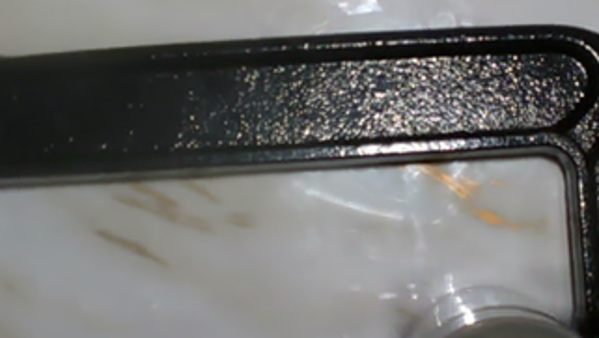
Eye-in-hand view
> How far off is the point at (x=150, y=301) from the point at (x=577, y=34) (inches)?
That's roughly 7.1 in.
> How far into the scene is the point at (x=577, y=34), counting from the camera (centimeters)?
Somewhere near 28.9 cm.
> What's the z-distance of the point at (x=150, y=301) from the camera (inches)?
Looks like 12.5 in.
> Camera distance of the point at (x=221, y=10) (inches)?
That's 12.6 in.
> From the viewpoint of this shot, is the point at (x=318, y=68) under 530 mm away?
yes
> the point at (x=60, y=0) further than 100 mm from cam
yes
